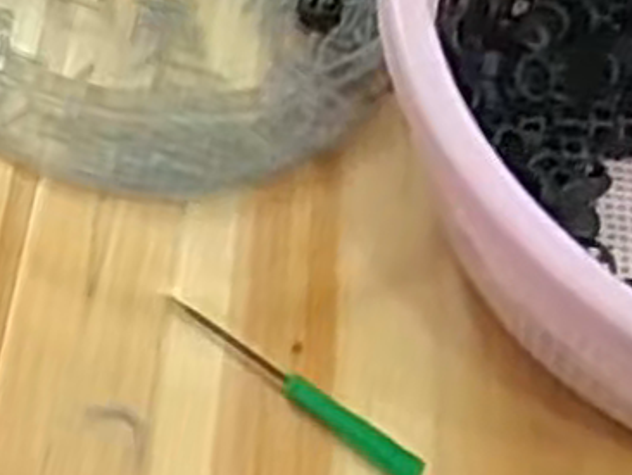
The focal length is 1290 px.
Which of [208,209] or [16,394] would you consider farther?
[208,209]

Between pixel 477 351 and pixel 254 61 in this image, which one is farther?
pixel 254 61

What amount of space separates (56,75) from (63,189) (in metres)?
0.050

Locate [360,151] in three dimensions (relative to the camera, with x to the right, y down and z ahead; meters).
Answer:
(0.016, -0.031, 0.472)

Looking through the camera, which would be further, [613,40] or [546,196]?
[613,40]

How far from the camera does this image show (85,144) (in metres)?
0.459

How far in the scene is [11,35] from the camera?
480 mm

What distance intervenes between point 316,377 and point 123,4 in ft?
0.563

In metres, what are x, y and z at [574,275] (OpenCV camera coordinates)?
(0.066, 0.010, 0.343)

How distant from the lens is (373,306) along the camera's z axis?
1.436 feet

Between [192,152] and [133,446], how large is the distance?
107 mm

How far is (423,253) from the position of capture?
45.1 cm

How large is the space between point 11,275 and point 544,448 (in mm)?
182

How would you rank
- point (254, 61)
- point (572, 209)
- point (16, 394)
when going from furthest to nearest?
point (254, 61) → point (572, 209) → point (16, 394)

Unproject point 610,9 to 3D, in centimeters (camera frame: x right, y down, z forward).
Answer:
(10.5, -8.2, 48.3)

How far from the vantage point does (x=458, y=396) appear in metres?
0.422

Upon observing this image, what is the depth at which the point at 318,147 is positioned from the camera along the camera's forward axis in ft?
1.524

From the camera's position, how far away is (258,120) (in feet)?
1.530

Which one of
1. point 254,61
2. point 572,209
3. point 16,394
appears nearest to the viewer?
point 16,394

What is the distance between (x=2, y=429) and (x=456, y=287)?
0.522 ft

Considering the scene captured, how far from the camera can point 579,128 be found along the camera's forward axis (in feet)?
1.540

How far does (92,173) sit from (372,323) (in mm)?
112

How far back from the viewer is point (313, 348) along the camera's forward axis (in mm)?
426
